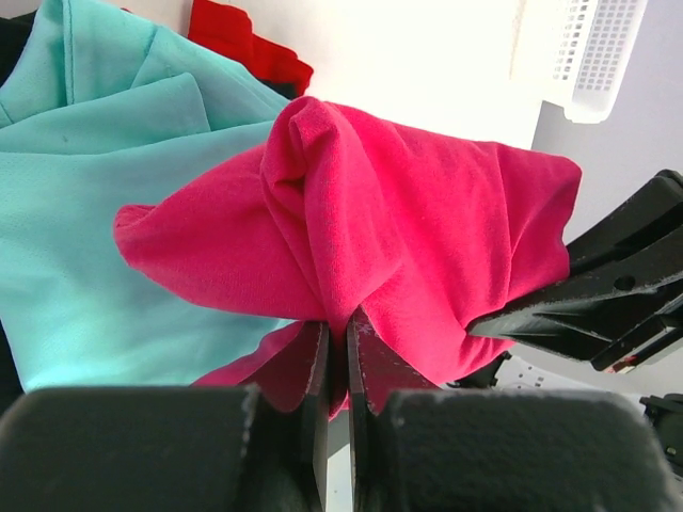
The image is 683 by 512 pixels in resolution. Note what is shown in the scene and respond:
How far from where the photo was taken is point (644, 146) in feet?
2.393

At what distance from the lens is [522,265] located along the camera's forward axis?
0.723 feet

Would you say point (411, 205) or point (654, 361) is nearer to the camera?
point (411, 205)

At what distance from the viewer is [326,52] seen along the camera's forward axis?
382 millimetres

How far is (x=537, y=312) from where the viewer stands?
23.2 centimetres

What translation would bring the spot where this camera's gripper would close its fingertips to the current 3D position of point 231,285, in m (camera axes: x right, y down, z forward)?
(-0.035, -0.010, -0.013)

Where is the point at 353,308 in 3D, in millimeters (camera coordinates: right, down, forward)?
(3, 14, 126)

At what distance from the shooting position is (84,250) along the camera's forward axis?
20.6cm

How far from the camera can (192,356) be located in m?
0.235

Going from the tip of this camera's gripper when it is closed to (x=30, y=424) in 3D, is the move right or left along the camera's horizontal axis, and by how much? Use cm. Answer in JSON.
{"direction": "left", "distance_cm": 2.2}

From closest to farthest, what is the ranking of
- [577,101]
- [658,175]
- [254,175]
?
[254,175] < [658,175] < [577,101]

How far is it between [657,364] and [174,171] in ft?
2.843

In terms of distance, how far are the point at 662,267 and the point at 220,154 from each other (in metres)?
0.233

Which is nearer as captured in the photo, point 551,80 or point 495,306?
point 495,306

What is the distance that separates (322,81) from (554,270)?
0.274 m

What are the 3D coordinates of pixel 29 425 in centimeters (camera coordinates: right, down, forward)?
(-2.4, 1.2, 3.1)

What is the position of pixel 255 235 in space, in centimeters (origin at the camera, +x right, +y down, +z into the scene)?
(-2.8, -0.9, 13.4)

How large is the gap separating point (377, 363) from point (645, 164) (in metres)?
0.856

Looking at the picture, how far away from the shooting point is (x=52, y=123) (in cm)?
18.6

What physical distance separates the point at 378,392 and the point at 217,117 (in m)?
0.212

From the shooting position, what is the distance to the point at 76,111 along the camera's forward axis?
19.0cm

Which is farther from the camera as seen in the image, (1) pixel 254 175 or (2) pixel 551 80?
(2) pixel 551 80

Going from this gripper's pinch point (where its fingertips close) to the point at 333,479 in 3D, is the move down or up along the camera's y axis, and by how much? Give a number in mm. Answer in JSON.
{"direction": "down", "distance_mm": 319}

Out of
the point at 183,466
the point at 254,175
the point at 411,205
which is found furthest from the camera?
the point at 411,205

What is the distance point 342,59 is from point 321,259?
0.338m

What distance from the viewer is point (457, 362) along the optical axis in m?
0.243

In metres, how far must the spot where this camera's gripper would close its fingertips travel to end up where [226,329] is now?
0.112
